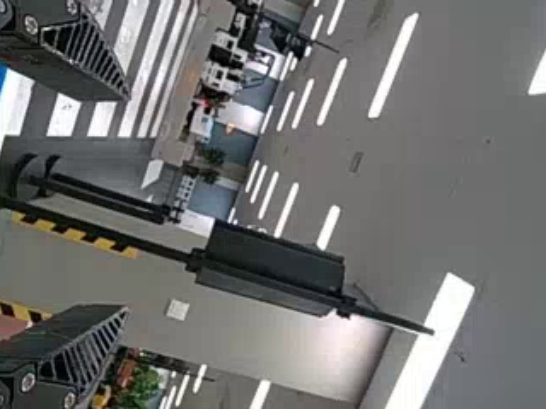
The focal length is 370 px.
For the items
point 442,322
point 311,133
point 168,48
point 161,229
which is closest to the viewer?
point 442,322

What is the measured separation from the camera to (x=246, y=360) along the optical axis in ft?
8.167

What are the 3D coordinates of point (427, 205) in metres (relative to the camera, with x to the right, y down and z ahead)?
(1.147, 0.006, 2.773)

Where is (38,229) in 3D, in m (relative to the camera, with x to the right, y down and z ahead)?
(-1.415, 0.150, 2.180)

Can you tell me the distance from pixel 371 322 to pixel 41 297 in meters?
2.161

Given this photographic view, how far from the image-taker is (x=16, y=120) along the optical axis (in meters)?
1.852

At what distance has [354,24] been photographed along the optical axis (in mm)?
6359

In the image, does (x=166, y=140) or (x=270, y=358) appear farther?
(x=166, y=140)

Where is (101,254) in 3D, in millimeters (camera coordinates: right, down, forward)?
(-1064, 313, 2259)

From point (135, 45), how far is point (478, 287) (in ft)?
10.951

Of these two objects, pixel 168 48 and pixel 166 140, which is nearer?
pixel 168 48

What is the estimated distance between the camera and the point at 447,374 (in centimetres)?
208.1

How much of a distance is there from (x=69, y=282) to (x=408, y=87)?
11.218 ft

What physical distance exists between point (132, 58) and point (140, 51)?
253 millimetres

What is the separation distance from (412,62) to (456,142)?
1508mm

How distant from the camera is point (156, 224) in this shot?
2417 millimetres

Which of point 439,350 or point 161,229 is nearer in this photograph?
point 439,350

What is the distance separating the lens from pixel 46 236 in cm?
219.3

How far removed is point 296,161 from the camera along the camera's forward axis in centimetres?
702.6

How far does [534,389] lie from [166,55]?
4.772 metres

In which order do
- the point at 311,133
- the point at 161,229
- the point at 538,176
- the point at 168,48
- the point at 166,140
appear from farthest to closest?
1. the point at 311,133
2. the point at 166,140
3. the point at 168,48
4. the point at 161,229
5. the point at 538,176

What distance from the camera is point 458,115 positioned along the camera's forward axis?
2.779 m

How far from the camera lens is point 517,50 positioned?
2411mm
